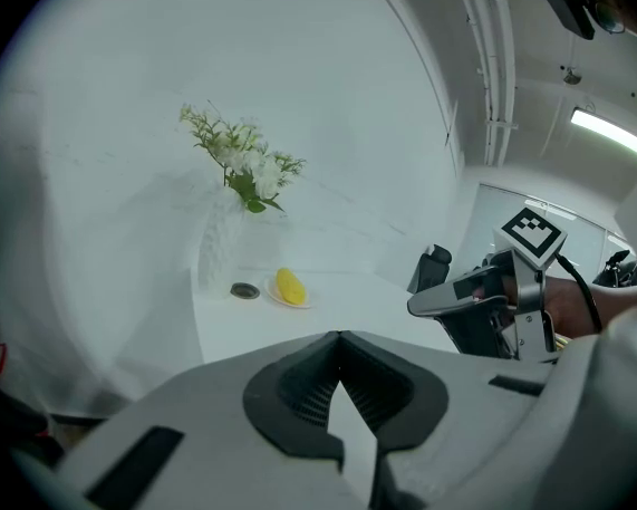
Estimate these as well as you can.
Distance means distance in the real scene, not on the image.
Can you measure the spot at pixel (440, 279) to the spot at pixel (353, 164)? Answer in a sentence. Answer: A straight line from the spot at pixel (440, 279) to the spot at pixel (353, 164) would be 187.3 cm long.
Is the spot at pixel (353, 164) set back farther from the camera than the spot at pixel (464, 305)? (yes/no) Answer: yes
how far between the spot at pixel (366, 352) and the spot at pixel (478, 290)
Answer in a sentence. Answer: A straight line from the spot at pixel (366, 352) to the spot at pixel (478, 290) would be 14.0 cm long.
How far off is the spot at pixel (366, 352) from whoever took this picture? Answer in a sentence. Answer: As far as I can tell, the spot at pixel (366, 352) is 7.8 cm from the camera.
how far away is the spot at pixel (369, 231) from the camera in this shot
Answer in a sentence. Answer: In this image, the depth of the spot at pixel (369, 231) is roughly 81.9 cm.
